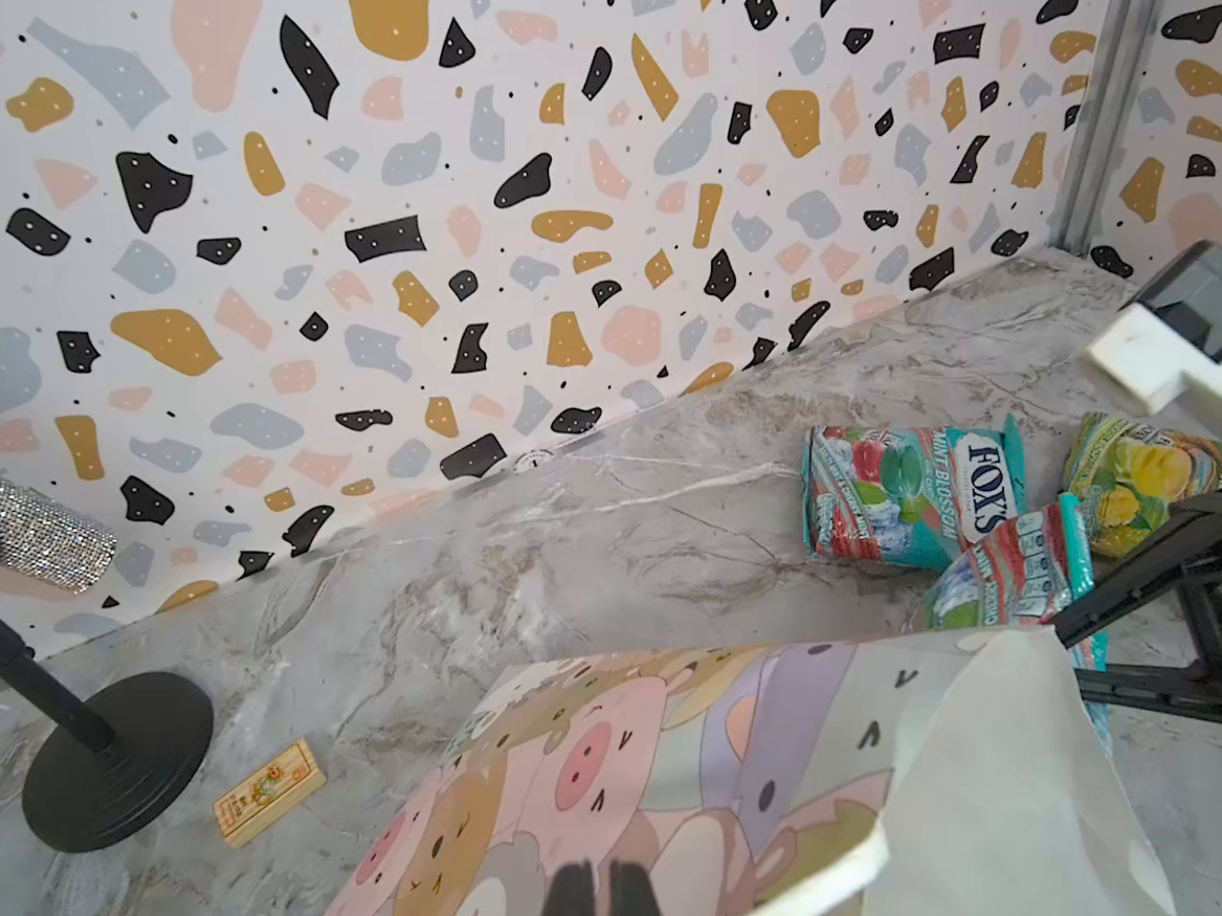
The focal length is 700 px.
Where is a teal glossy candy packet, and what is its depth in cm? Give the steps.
Position in the image: (907, 492)
Endpoints: (806, 503), (1023, 489)
Apparent size = sqrt((1023 - 806)^2 + (503 - 489)^2) = 217 px
Physical size: about 14.5 cm
Distance = focal length * physical size / apparent size = 700 * 14.5 / 217 = 46.8 cm
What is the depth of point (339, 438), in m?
0.57
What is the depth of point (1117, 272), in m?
0.73
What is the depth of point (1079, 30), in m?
0.63
